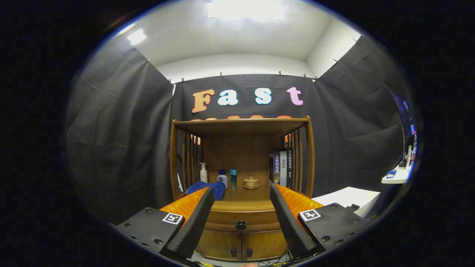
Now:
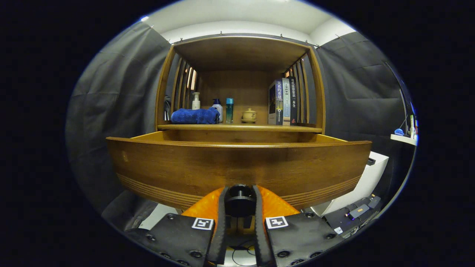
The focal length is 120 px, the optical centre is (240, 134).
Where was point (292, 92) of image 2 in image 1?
[289, 164]
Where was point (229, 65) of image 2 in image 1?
[231, 134]
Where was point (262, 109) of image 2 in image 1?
[263, 174]
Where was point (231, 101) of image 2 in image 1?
[234, 173]
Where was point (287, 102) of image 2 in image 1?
[284, 174]
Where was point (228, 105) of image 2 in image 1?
[232, 176]
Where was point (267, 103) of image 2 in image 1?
[266, 169]
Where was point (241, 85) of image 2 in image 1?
[243, 151]
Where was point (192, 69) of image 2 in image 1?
[196, 137]
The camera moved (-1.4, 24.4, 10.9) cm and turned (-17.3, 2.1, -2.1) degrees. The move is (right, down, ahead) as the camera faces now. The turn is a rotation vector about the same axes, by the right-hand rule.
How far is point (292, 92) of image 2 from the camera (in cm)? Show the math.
Same point in image 1: (289, 164)
Lens distortion: too large to triangulate
Estimated depth ≈ 50.2 cm
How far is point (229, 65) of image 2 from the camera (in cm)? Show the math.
Same point in image 1: (231, 134)
Lens distortion: too large to triangulate
Estimated depth ≈ 58.8 cm
